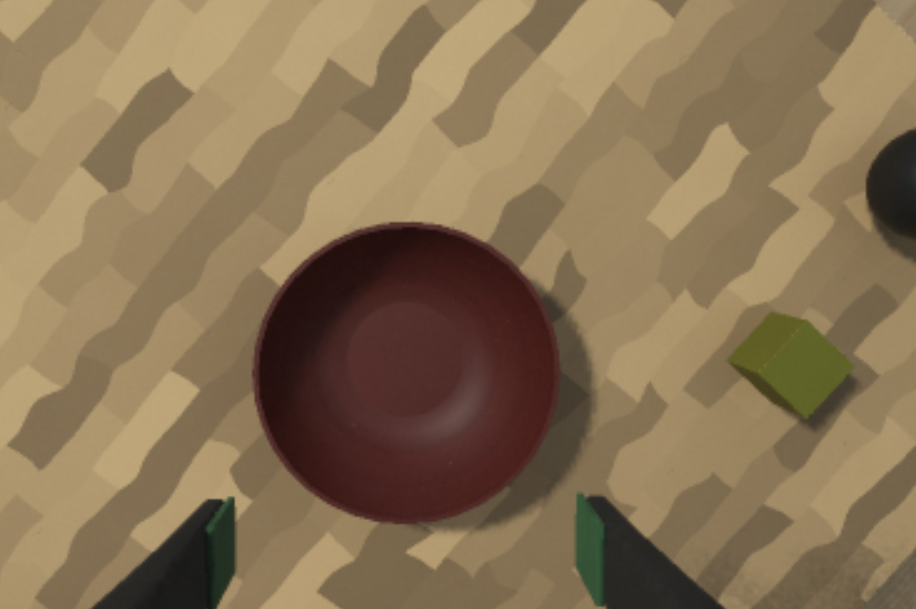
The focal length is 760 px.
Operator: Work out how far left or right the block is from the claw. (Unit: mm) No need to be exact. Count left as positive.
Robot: -219
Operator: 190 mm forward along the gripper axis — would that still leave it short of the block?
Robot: Yes
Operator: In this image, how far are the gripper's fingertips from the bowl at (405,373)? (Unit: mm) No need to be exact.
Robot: 332
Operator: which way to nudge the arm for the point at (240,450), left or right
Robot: left
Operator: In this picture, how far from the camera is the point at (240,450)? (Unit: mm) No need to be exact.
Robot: 463
